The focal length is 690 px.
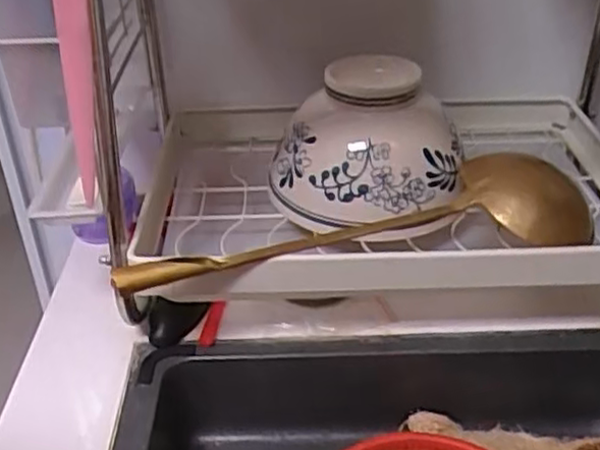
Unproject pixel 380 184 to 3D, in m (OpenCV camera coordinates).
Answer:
(0.058, -0.029, 0.506)

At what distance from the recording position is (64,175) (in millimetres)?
478

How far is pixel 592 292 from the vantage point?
21.37 inches

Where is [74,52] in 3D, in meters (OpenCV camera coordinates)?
(-0.127, -0.097, 0.387)

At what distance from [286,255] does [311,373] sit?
0.11m

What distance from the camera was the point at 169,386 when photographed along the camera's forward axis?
0.53m

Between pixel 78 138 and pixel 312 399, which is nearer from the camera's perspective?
pixel 78 138

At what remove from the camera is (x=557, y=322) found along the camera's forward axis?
550 mm

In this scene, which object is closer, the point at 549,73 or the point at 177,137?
the point at 177,137

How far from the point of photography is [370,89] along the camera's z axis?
0.48m

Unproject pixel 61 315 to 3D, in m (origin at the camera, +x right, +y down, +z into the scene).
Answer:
(-0.239, 0.091, 0.689)

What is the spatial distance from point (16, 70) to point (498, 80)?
553 millimetres

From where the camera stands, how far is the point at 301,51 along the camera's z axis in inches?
24.82

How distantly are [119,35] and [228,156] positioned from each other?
0.14m

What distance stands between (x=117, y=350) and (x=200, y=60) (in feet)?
1.03

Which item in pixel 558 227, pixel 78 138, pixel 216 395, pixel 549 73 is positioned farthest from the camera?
pixel 549 73

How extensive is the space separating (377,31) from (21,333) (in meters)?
1.59

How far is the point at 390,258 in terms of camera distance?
46.7 centimetres

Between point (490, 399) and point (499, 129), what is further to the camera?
point (499, 129)

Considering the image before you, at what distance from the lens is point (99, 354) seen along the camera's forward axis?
2.401ft

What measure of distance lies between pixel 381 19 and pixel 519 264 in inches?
10.94

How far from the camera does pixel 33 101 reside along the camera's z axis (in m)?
0.43

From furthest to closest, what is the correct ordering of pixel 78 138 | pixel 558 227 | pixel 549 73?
pixel 549 73
pixel 558 227
pixel 78 138
